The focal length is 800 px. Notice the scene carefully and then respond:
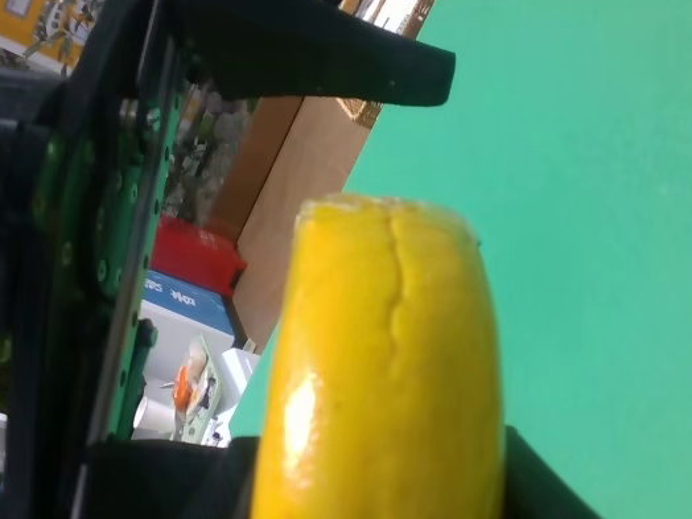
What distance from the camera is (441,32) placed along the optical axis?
2.084ft

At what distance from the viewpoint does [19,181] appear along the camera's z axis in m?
0.149

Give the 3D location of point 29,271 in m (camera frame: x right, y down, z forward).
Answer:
(-0.060, 0.002, 0.153)

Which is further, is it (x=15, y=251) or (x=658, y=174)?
(x=658, y=174)

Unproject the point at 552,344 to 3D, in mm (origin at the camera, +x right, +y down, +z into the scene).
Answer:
(98, 40, 383)

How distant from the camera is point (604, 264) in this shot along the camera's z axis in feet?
1.226

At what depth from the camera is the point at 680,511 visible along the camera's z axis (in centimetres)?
29.2

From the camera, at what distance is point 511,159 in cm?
47.7

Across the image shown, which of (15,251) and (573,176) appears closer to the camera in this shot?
(15,251)

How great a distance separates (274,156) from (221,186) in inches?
13.05

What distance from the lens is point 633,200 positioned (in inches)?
14.71

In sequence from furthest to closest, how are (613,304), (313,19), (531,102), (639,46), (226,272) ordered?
(226,272) → (531,102) → (639,46) → (613,304) → (313,19)

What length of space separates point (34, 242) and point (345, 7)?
1504mm

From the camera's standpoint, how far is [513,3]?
1.805ft

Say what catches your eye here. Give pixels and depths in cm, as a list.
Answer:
- banana [382,392]: 7.8 cm

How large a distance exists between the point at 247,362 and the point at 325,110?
210.1cm

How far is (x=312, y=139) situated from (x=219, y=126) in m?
0.959

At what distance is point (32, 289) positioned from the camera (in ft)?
0.508
